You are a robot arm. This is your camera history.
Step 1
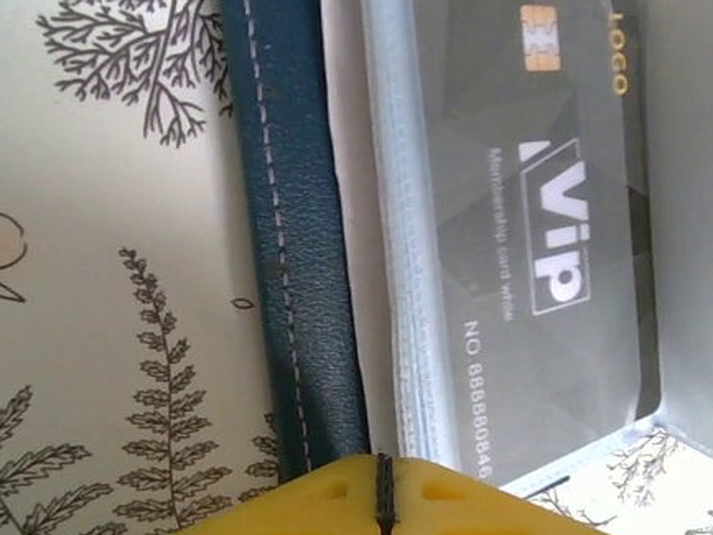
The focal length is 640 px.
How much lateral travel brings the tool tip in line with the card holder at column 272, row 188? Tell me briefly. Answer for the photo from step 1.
Maybe 1.6 cm to the left.
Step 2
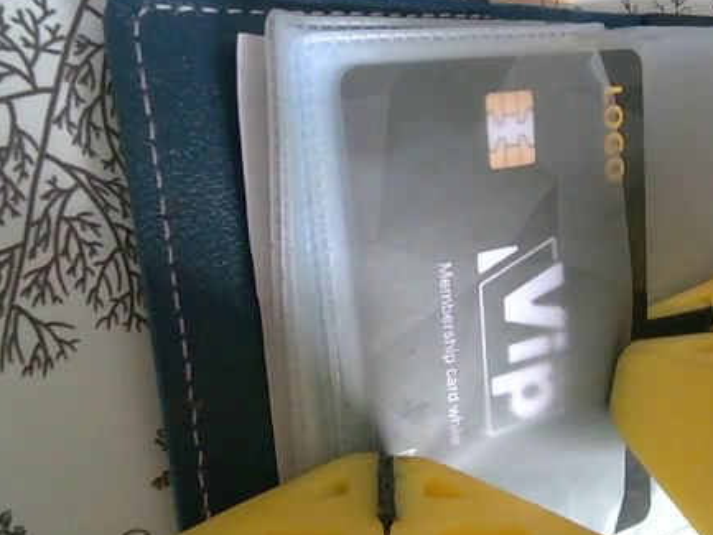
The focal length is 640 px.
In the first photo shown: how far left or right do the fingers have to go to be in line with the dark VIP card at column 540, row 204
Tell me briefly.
2.7 cm to the right, roughly.
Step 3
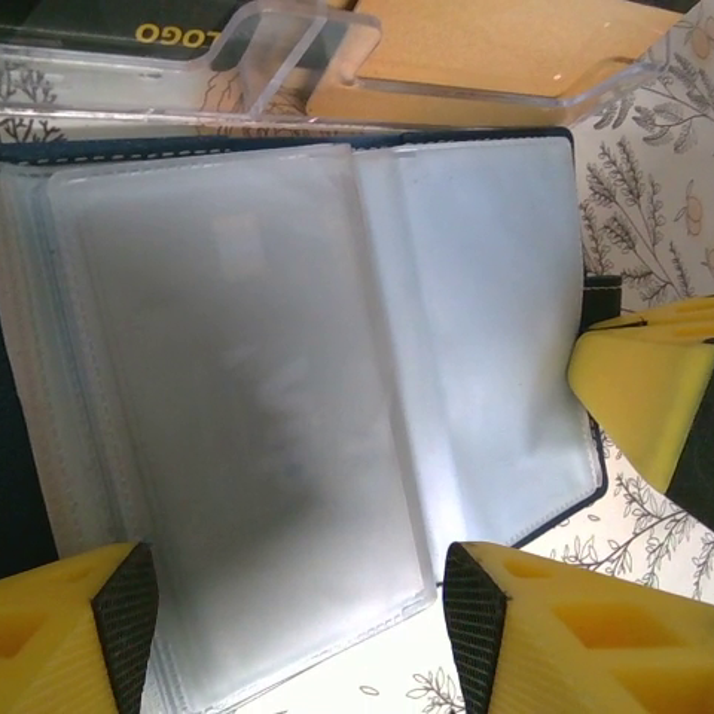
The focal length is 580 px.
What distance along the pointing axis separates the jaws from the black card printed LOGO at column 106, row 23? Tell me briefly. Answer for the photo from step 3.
Approx. 3.7 cm.
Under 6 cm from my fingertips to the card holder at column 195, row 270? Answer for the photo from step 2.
Yes.
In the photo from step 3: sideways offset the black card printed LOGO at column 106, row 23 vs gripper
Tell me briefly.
Looks like 3.1 cm to the left.
